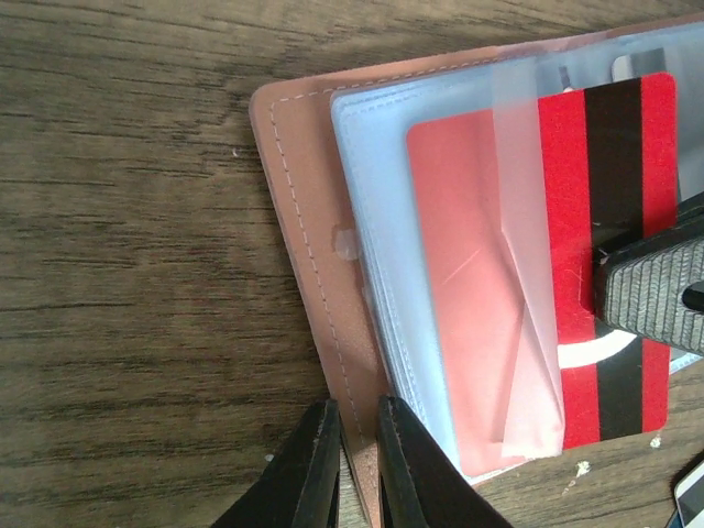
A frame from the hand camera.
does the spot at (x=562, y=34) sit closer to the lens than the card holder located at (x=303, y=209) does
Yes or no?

no

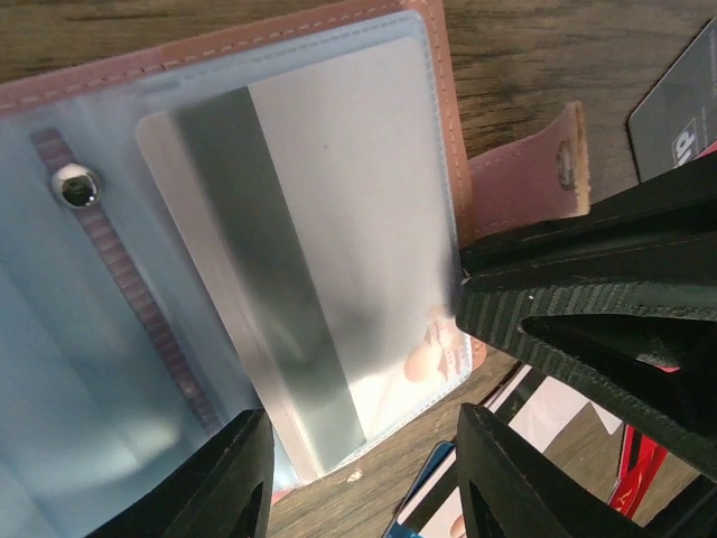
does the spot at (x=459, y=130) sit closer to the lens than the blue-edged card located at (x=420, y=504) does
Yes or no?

yes

